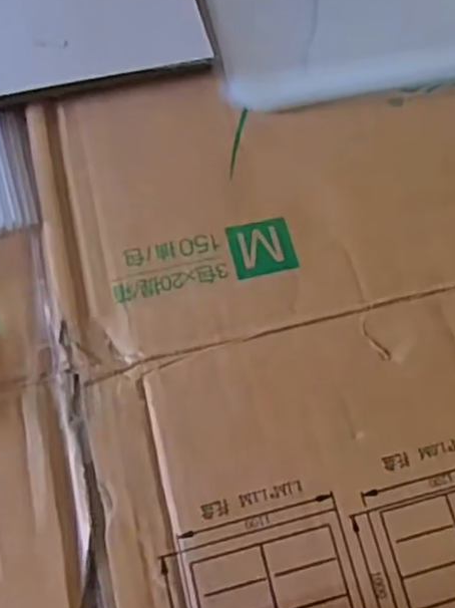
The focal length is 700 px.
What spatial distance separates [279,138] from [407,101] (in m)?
0.084

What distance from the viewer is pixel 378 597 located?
0.995ft

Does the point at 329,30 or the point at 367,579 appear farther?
the point at 329,30

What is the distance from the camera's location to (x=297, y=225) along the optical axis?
38.4 centimetres

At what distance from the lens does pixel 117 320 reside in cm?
36.5

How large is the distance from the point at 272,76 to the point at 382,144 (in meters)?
0.081

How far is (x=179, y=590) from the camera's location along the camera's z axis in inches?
12.18

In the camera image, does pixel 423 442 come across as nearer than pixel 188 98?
Yes

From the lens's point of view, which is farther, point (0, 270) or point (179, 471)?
point (0, 270)

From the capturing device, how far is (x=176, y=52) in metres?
0.435

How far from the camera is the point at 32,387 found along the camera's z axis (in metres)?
0.351

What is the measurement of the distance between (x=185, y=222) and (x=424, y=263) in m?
0.132

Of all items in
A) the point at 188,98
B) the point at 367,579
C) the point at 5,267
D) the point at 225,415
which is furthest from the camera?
the point at 188,98

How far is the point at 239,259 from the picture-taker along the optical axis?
0.376 metres

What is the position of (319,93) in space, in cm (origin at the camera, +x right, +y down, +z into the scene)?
(5.6, -12.8, 42.7)

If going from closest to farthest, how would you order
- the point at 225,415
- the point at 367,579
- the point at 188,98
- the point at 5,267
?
the point at 367,579, the point at 225,415, the point at 5,267, the point at 188,98

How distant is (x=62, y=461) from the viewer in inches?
13.19

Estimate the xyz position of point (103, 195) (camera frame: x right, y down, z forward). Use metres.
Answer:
(-0.068, -0.061, 0.400)

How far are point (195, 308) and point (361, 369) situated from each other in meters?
0.090

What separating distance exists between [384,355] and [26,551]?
0.190 meters

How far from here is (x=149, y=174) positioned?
406 millimetres

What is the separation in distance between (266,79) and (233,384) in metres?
0.196

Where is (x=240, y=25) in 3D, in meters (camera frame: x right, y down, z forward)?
(0.009, -0.175, 0.446)
